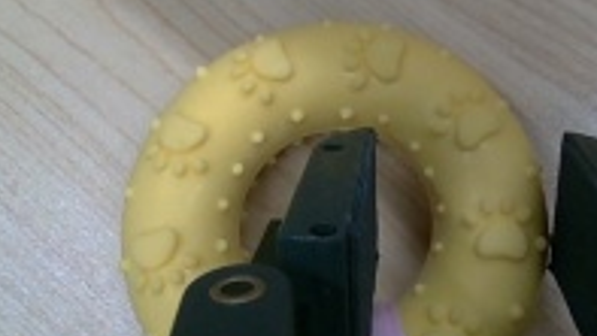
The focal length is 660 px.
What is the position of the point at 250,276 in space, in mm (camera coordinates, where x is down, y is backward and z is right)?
(12, -73, -5)

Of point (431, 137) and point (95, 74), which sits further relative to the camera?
point (95, 74)

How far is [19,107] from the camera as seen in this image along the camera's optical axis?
137mm

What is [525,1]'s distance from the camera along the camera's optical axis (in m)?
0.12

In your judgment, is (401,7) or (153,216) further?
(401,7)

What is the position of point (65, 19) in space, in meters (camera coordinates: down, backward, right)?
(-0.029, -0.140, -0.045)

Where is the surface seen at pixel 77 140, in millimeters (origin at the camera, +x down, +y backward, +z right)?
(-5, -134, -41)

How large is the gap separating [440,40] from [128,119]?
0.06m

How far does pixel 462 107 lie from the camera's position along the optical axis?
0.301 feet

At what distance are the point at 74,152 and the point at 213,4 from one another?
0.127 feet

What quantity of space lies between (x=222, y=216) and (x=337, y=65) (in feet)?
0.09

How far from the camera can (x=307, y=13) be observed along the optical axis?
5.15 inches

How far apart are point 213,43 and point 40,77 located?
3.4 cm

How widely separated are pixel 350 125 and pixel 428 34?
39 millimetres

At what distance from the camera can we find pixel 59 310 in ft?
0.42

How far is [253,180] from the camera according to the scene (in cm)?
10.1

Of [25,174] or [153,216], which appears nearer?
[153,216]

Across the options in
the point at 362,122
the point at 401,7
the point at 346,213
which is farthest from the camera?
the point at 401,7

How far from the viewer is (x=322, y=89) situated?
9.6 cm

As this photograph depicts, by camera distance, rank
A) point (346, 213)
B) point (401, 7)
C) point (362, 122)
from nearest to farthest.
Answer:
point (346, 213) → point (362, 122) → point (401, 7)

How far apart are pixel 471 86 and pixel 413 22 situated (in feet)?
0.12

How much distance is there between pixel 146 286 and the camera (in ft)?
0.32

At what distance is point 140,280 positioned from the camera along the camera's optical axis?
9.7cm
